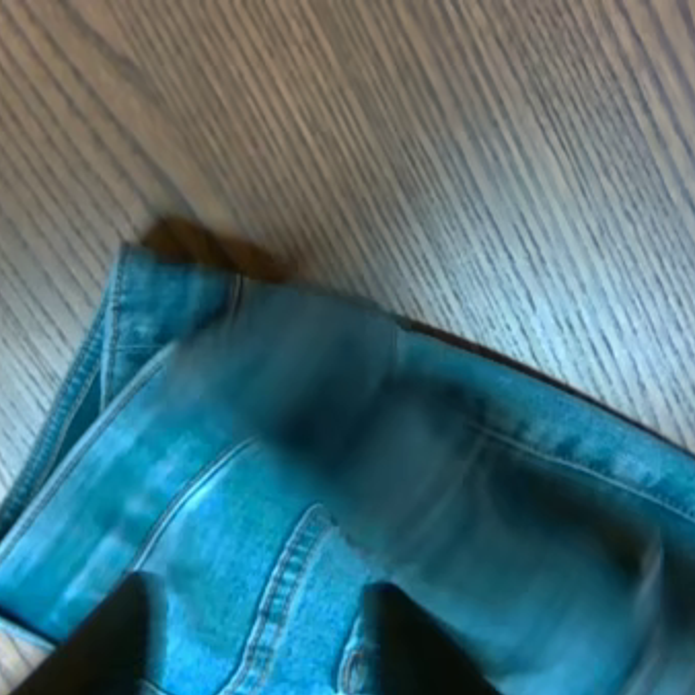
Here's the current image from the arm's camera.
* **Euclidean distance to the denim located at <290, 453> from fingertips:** 0.116m
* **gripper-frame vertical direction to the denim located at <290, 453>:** down
